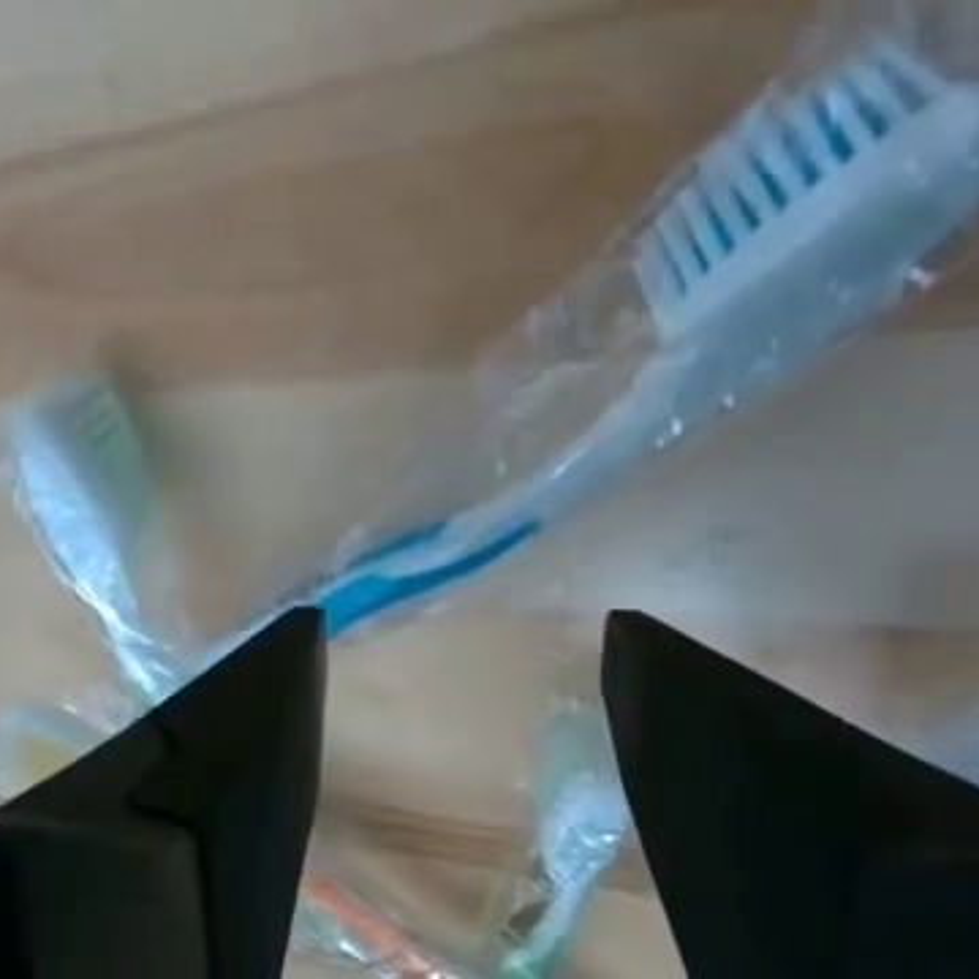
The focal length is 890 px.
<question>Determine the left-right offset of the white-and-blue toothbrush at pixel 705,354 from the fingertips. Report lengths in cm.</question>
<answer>right: 2.0</answer>
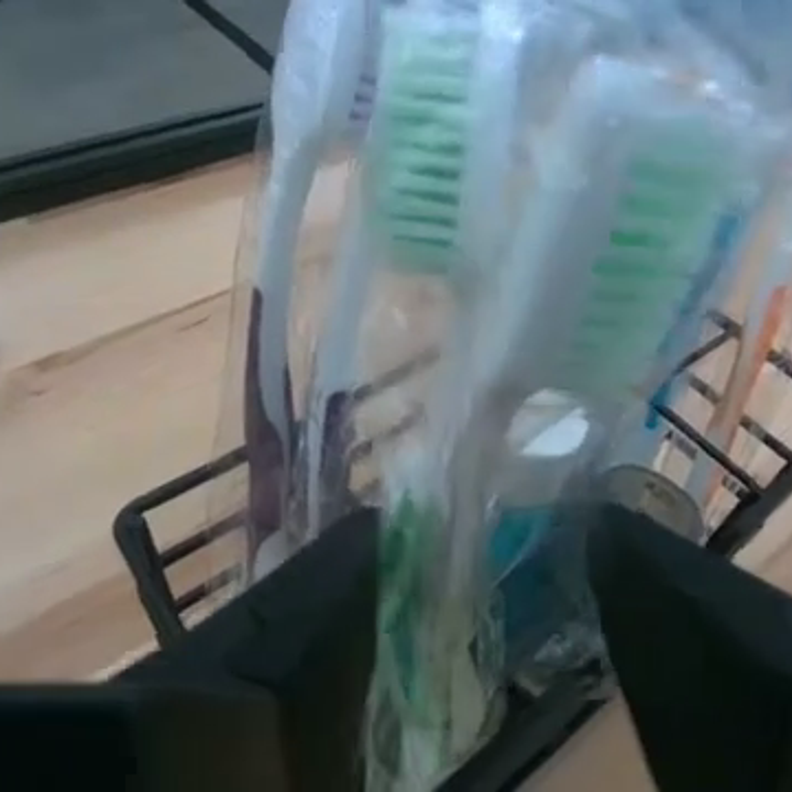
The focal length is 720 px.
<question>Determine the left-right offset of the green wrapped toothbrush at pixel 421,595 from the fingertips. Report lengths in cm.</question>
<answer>left: 1.1</answer>
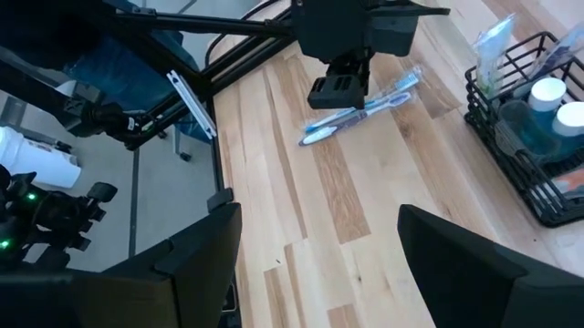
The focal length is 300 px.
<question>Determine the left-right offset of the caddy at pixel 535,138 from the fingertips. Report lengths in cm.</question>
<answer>right: 20.8</answer>
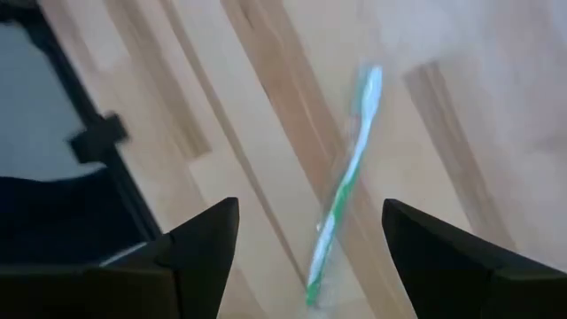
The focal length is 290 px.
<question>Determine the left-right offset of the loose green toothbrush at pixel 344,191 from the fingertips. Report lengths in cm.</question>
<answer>right: 3.4</answer>
